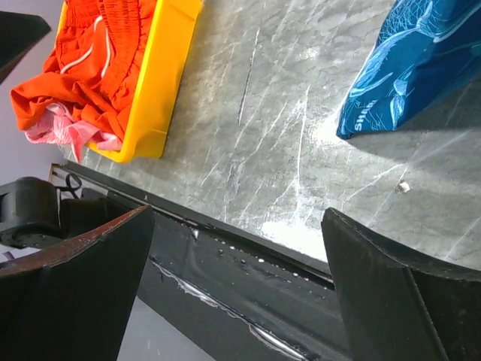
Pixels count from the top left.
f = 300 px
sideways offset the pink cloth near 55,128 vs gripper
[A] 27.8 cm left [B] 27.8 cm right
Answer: A
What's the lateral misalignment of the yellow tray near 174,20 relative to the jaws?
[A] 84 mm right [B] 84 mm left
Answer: B
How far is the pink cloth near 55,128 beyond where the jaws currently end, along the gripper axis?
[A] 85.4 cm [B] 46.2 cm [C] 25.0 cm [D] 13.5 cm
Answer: C
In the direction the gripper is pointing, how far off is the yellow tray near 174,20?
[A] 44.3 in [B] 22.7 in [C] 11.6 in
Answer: C
